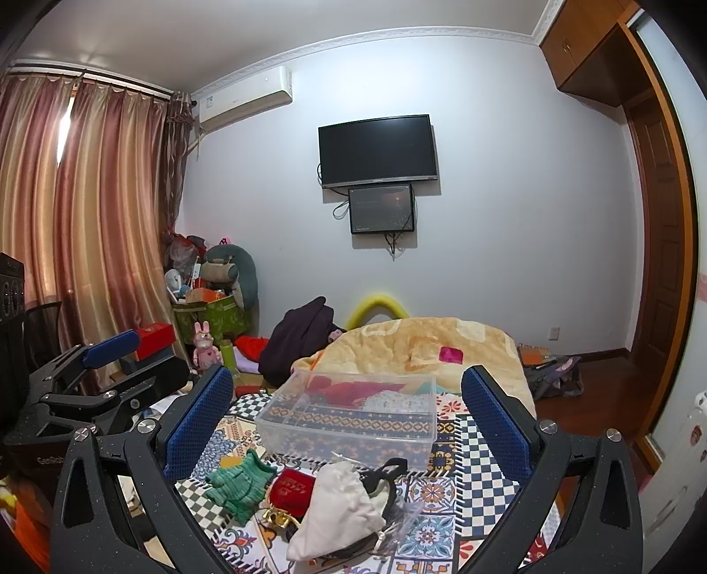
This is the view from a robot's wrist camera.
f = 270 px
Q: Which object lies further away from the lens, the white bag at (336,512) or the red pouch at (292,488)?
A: the red pouch
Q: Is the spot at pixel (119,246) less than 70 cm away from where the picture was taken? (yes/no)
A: no
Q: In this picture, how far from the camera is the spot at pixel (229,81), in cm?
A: 166.9 cm
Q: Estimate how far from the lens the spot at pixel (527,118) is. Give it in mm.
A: 1237 mm
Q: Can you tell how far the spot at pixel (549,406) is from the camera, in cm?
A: 113.3 cm
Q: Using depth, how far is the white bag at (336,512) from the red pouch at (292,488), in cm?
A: 8.5 cm
